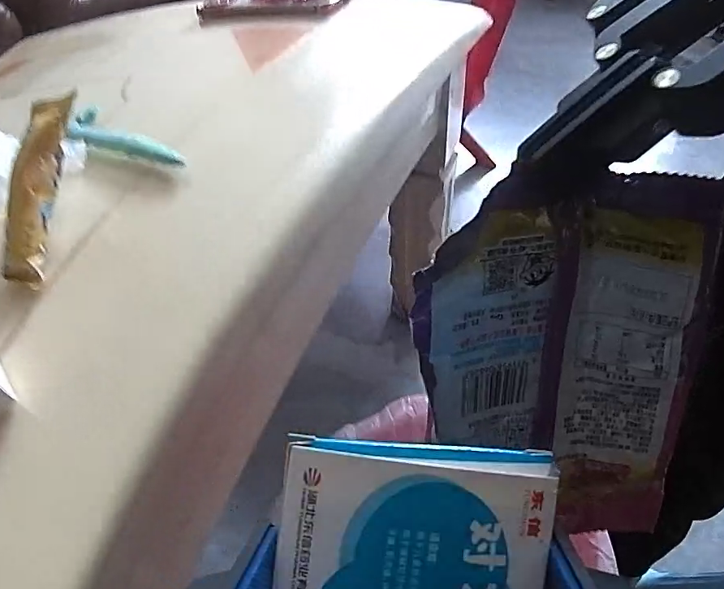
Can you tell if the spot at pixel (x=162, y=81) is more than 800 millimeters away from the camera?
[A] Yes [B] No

B

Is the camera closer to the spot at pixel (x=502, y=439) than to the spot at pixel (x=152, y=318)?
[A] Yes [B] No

A

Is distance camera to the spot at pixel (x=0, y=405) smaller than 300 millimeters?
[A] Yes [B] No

A

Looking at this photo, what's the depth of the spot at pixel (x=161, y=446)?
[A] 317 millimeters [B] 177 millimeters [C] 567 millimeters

B

